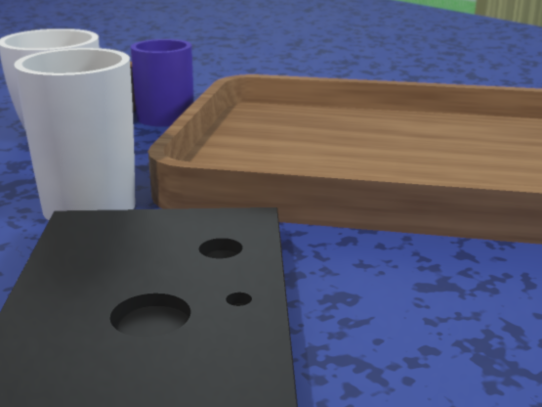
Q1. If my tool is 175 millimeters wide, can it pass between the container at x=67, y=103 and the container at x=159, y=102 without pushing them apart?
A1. no

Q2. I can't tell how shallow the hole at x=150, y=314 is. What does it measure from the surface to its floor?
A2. 6 millimeters

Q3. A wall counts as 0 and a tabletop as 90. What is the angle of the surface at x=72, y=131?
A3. 2 deg

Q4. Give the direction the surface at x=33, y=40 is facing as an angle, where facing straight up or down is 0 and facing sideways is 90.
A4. 89 deg

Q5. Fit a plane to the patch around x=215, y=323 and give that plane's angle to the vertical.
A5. 90 deg

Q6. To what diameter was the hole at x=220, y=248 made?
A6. 18 millimeters

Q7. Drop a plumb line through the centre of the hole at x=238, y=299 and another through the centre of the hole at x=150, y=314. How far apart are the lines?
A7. 32 millimeters

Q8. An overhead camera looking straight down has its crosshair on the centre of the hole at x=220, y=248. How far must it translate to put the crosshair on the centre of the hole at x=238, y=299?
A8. 41 millimeters

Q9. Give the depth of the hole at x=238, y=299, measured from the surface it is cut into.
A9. 5 millimeters

